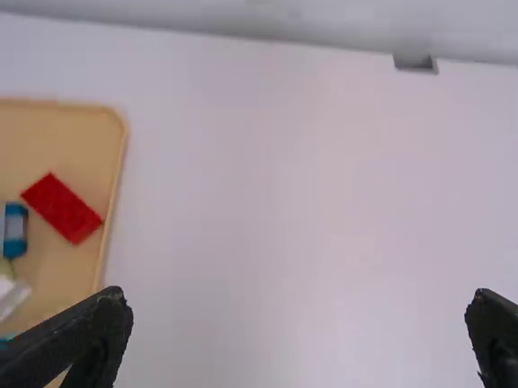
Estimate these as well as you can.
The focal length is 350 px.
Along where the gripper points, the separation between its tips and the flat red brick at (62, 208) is 0.194 m.
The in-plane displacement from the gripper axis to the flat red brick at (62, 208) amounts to 0.205 m to the left and 0.085 m down.
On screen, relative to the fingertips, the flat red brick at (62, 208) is higher.
